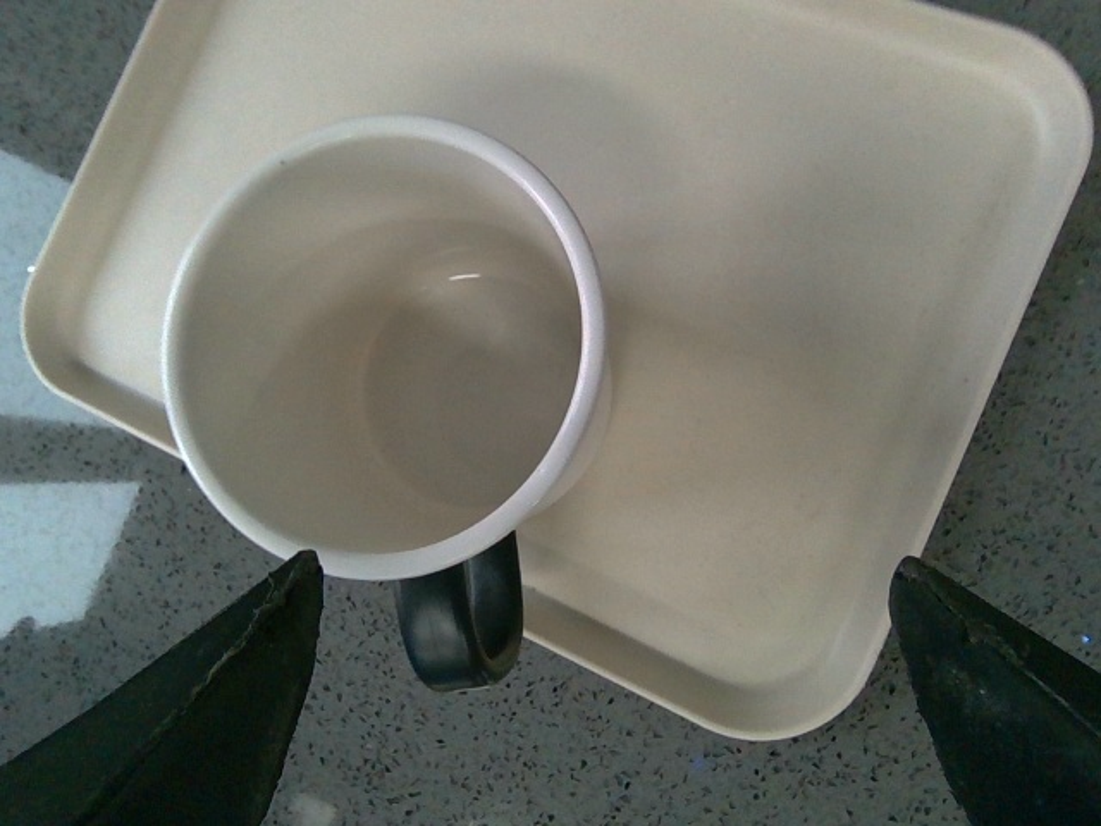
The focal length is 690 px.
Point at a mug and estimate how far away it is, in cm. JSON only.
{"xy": [384, 365], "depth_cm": 22.5}
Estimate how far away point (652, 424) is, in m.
0.212
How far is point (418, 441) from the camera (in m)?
0.221
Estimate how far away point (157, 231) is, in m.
0.246
